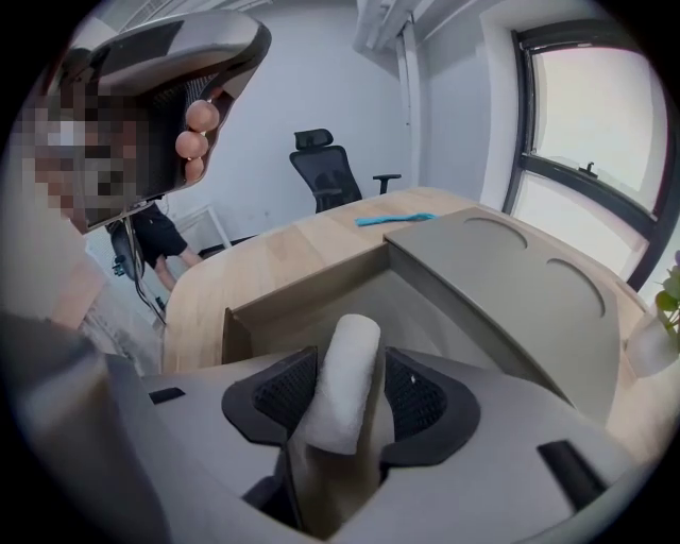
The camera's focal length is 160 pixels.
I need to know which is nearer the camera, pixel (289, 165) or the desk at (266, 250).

The nearer one is the desk at (266, 250).

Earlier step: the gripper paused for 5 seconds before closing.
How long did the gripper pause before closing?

It paused for 5 seconds.

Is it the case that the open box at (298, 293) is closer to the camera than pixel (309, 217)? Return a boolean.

true

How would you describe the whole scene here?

A gripper with dark textured pads is holding a soft-looking white roll above an open container on a light wooden table, with a blue strip-like item lying nearby. Another gripper-like device held by a hand is at the upper left, and part of a person in dark shorts is visible behind it. A black office chair stands by the pale wall, and there is a dark-framed window and a bit of a green plant on the right.

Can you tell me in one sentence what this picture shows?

A gripper holds a white cylindrical item over an open grey-beige box on a wooden table in a room with an office chair and a window.

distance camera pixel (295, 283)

It's about 14.0 cm away.

